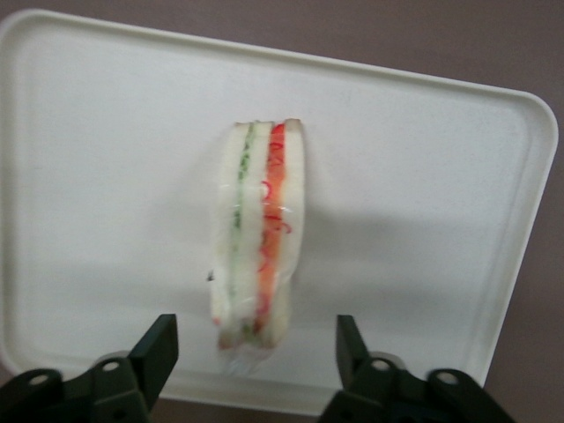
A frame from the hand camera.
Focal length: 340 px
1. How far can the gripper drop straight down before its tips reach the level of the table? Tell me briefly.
The tips are 10 cm up.
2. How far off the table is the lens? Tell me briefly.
It's 25 cm up.
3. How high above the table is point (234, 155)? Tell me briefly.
It's 4 cm up.
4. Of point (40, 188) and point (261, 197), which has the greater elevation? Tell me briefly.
Point (261, 197) is higher.
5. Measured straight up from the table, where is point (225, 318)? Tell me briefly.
It's 7 cm up.
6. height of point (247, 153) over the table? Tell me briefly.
Its height is 5 cm.
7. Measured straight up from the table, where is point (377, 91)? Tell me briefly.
It's 0 cm up.
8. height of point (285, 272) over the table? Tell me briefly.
Its height is 7 cm.
